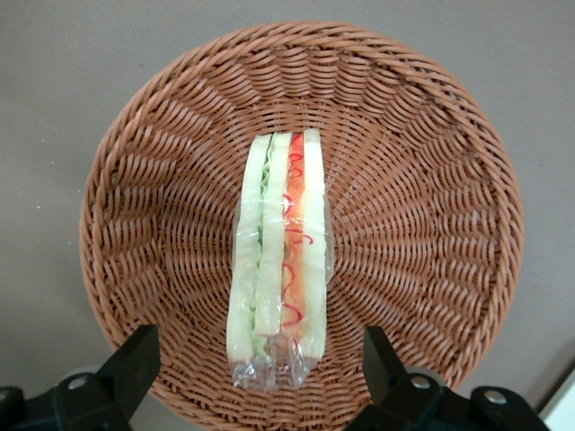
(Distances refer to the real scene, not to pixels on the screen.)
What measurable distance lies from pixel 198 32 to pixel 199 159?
0.094 metres

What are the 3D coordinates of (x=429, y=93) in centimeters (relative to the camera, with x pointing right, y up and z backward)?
(8.5, 7.7, -21.2)

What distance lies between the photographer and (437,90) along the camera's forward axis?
0.209 m

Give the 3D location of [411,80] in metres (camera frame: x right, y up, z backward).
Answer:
(0.074, 0.085, -0.211)

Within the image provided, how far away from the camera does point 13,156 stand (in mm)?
270

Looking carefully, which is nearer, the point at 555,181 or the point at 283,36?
the point at 283,36

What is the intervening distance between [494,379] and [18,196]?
43.2 centimetres

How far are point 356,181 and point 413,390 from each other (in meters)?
0.184

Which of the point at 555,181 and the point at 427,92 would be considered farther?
the point at 555,181

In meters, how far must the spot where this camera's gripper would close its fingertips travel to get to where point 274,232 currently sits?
0.054

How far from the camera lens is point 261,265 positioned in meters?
0.181

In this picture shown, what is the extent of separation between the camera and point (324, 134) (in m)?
0.259

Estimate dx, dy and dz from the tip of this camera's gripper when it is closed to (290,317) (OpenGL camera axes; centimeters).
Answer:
(1.2, 0.6, -0.2)

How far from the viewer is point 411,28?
259 millimetres

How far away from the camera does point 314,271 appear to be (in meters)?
0.181

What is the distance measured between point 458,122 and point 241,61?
140 millimetres

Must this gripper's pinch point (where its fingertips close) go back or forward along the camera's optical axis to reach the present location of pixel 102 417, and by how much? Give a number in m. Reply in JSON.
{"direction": "back", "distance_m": 0.080}

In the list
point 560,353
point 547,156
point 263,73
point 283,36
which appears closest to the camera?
point 283,36

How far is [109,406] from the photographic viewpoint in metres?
0.089

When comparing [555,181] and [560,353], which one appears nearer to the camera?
[555,181]

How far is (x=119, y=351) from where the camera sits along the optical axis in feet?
0.405

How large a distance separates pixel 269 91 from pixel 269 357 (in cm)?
17.7

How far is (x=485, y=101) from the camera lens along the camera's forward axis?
10.58 inches

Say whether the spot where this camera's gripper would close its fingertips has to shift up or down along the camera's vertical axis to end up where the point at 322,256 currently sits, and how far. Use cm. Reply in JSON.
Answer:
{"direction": "up", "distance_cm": 3.3}

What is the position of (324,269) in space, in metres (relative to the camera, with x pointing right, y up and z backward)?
(0.018, -0.026, -0.184)

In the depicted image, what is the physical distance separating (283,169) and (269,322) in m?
0.097

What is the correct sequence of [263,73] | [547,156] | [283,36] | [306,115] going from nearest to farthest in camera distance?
[283,36] → [263,73] → [306,115] → [547,156]
